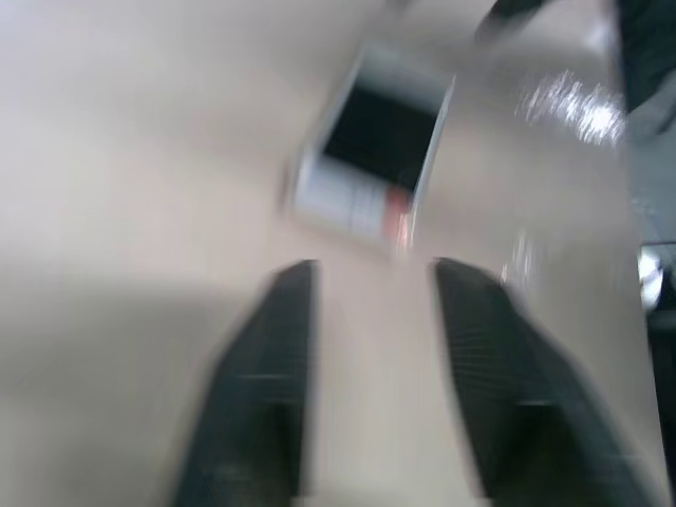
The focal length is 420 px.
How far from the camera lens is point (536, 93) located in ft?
0.83

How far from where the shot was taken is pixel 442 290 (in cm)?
9.9

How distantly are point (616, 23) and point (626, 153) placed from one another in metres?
0.15

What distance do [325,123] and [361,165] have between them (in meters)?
0.03

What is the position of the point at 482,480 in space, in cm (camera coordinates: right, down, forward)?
(2.7, 4.3, 7.8)

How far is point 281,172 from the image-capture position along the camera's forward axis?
0.18 meters

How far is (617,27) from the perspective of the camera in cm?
31.7

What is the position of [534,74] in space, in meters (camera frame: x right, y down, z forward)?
(0.125, -0.115, 0.262)

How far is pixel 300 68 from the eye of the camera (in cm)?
21.6

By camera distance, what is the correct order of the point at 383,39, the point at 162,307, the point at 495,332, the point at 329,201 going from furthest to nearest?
the point at 383,39, the point at 329,201, the point at 162,307, the point at 495,332

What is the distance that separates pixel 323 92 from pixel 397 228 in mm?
85

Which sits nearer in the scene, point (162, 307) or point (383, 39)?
point (162, 307)

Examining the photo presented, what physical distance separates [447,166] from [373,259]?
0.07 metres

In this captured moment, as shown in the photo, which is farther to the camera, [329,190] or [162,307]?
[329,190]

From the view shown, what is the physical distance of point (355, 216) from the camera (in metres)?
0.18

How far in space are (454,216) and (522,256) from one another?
0.115ft

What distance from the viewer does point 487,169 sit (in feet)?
0.69

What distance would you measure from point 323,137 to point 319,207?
4.0 centimetres

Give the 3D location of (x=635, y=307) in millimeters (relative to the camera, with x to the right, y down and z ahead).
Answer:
(134, 24, 185)

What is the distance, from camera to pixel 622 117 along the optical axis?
259 millimetres

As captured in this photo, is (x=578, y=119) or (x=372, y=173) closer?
(x=372, y=173)

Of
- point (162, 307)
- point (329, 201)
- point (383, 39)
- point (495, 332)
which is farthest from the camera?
point (383, 39)

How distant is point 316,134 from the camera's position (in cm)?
19.6
